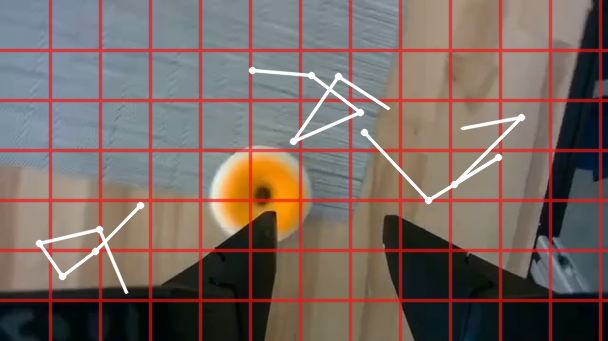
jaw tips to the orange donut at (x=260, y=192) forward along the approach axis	58 mm
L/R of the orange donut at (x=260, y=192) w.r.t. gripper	left
